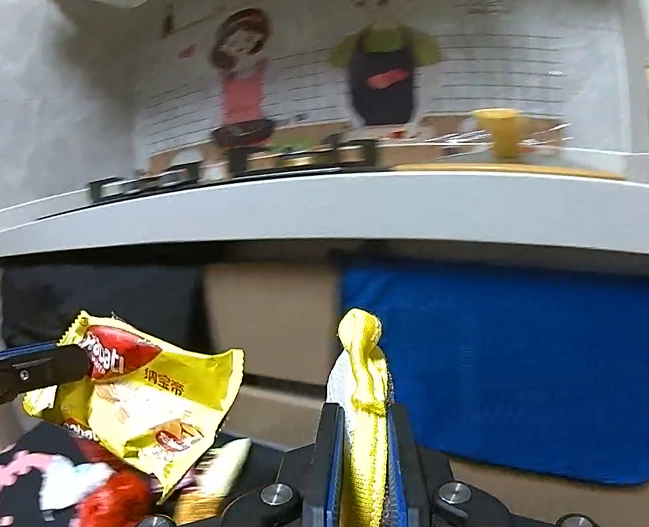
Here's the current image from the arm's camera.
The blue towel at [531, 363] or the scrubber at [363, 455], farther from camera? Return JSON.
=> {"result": "blue towel"}
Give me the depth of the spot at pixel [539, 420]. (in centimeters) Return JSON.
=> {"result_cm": 31.3}
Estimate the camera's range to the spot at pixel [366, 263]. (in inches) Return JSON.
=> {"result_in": 14.1}
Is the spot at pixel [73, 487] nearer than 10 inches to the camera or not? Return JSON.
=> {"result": false}
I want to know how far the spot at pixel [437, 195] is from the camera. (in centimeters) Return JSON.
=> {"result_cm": 29.3}
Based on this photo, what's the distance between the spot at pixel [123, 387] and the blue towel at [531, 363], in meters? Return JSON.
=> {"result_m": 0.308}
